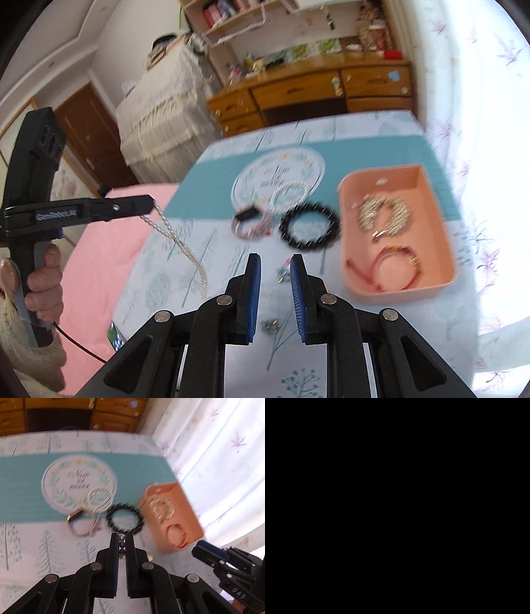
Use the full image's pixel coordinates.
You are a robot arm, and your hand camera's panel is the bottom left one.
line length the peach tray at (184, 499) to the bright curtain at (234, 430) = 29.9 cm
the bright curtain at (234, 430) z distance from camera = 35.0 cm
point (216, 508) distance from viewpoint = 51.4 cm
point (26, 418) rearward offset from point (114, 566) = 60.1 cm
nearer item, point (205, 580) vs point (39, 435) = point (205, 580)
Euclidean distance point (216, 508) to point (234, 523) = 12.4 cm
